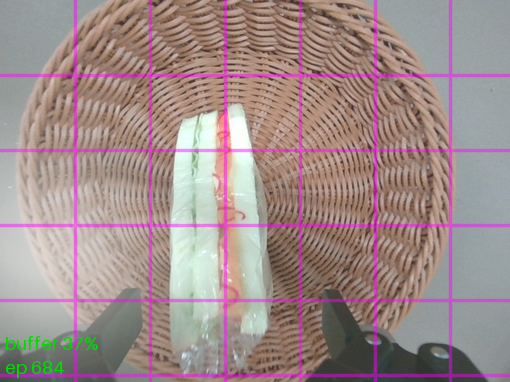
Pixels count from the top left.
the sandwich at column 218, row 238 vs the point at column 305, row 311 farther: point at column 305, row 311
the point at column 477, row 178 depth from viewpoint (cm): 25.8
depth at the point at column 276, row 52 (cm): 22.6
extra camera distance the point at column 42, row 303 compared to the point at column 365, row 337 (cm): 17.9
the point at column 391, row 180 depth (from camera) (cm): 22.7
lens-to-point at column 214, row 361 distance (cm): 14.3
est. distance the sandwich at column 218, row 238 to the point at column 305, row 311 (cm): 13.8
